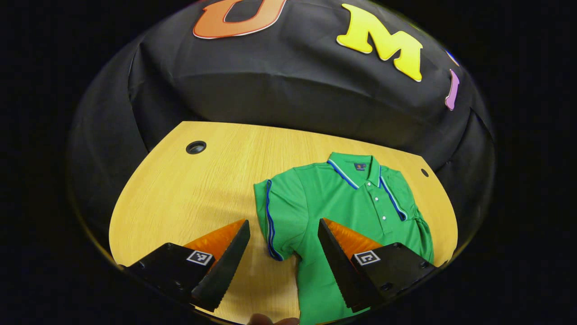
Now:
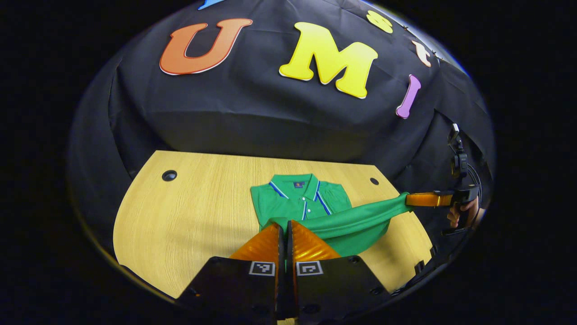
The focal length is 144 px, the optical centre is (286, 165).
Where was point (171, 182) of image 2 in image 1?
[197, 155]
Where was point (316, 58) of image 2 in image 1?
[372, 35]
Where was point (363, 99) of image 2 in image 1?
[419, 83]
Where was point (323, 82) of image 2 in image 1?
[382, 58]
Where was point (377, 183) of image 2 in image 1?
[427, 175]
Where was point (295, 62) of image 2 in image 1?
[353, 35]
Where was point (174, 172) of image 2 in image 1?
[202, 144]
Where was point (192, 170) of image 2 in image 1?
[226, 141]
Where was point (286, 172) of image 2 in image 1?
[343, 151]
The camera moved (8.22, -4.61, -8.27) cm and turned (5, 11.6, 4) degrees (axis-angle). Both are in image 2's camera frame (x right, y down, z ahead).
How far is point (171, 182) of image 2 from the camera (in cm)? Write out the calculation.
In image 1: (197, 155)
Lens distortion: too large to triangulate
Depth by eye ~ 33.0 cm
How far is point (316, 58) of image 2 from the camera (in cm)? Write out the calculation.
In image 1: (372, 35)
Lens distortion: too large to triangulate
Depth by eye ~ 34.5 cm
